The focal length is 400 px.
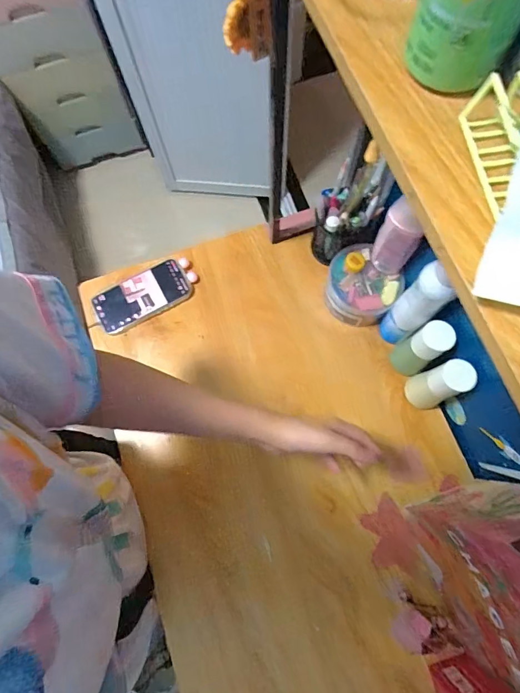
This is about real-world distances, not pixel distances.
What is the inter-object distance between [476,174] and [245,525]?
22.90 inches

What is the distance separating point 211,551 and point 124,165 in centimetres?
180.2

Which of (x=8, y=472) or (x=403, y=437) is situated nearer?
(x=8, y=472)

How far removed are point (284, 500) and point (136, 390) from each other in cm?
35.0

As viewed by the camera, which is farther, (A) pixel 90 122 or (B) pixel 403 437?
(A) pixel 90 122

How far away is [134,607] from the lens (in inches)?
17.88

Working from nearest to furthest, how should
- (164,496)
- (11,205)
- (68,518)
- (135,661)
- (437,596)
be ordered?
(68,518)
(135,661)
(437,596)
(164,496)
(11,205)

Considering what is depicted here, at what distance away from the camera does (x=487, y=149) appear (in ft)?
0.785

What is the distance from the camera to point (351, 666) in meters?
0.548

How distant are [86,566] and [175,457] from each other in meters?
0.401

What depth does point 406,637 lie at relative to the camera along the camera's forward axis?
55.0 centimetres

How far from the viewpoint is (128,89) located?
168.4 cm

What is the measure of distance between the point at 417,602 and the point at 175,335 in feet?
1.804

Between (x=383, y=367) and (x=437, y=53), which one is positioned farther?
(x=383, y=367)

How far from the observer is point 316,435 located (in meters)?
0.438

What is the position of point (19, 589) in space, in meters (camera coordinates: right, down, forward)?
(-0.122, 0.123, 0.204)

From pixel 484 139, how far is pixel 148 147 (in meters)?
1.928

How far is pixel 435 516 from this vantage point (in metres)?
0.584

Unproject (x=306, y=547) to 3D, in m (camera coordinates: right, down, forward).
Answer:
(0.073, 0.313, 0.624)

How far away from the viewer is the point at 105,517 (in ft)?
1.064

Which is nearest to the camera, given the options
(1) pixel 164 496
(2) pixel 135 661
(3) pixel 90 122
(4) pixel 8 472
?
(4) pixel 8 472

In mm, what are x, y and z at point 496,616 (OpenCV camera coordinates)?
(266, 303, 451)

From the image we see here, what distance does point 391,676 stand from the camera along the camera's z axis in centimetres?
53.0
